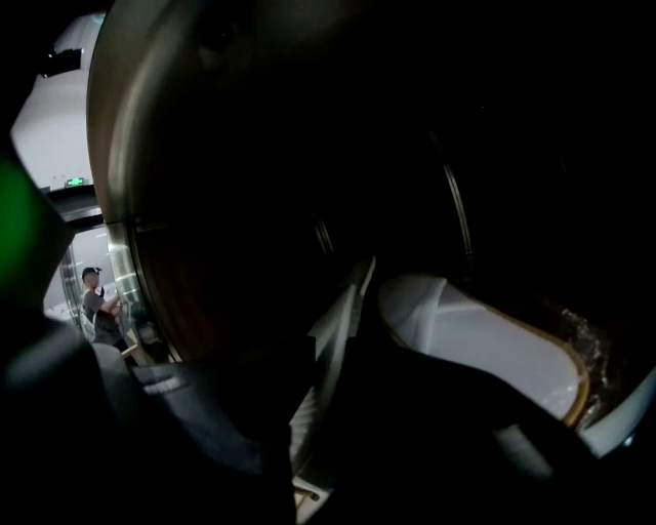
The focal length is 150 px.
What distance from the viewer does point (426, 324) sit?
0.118 metres

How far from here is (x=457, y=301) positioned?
0.117 meters

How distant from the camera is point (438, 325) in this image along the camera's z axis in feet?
0.365

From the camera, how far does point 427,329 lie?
114 millimetres
